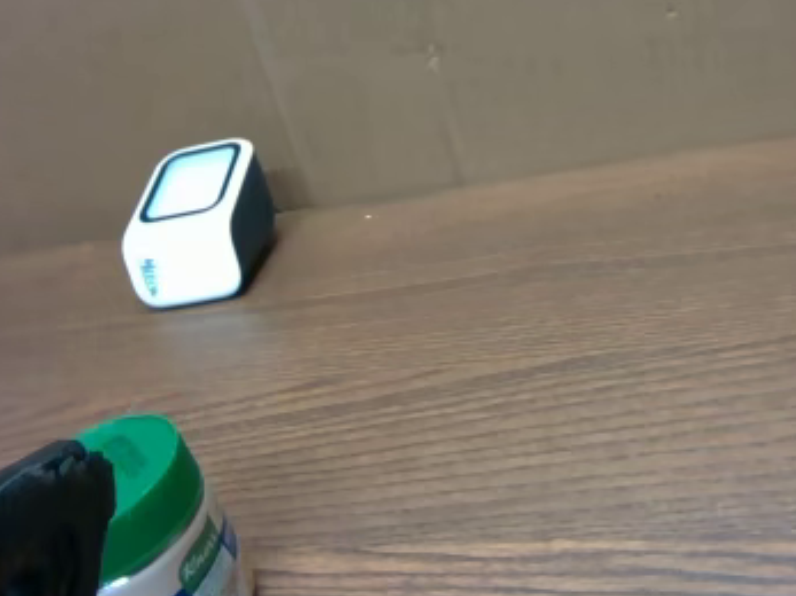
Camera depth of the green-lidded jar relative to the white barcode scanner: closer.
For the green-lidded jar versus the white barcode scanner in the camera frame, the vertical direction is down.
